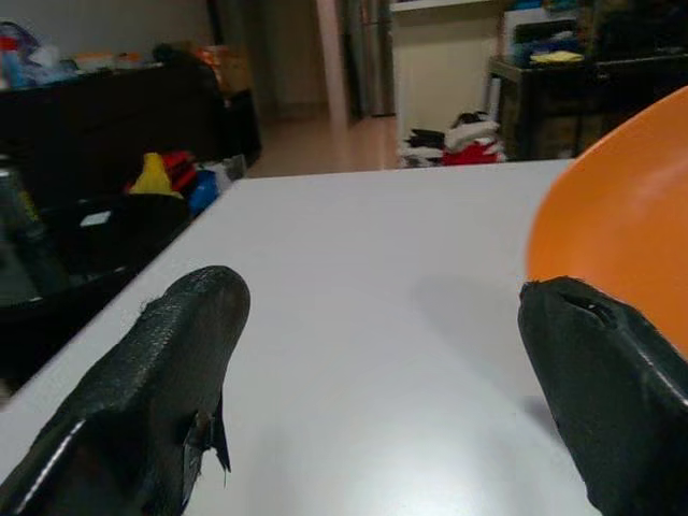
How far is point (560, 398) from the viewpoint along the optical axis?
86 mm

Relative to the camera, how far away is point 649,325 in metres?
0.07

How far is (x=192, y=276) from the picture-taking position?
0.09 m

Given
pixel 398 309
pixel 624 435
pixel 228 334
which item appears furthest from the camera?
pixel 398 309

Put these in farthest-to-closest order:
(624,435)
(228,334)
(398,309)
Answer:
(398,309) → (228,334) → (624,435)

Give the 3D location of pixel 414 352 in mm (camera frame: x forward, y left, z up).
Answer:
(332, -50, -68)

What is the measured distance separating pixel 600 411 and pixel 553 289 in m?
0.02

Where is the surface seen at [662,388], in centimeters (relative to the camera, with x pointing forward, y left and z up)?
(6.1, -4.4, -1.7)

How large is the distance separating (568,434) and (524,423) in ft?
0.67

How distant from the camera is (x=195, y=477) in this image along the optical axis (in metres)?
0.08

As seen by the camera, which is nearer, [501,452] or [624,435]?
[624,435]

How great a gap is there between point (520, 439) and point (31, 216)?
131.9 centimetres

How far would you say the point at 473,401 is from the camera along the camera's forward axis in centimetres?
28.5

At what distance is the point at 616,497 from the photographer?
0.230 feet

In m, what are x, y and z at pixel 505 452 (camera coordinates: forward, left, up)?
(0.252, -0.090, -0.108)

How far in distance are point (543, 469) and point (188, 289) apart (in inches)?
9.26

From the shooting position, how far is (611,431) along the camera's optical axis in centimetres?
7.1

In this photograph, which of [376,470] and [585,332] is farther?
[376,470]

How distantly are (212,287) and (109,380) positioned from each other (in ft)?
0.09

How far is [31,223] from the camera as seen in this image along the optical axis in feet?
3.81

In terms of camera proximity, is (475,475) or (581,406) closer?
(581,406)

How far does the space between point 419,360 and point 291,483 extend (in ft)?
0.41

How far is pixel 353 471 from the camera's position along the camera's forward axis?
0.25 meters
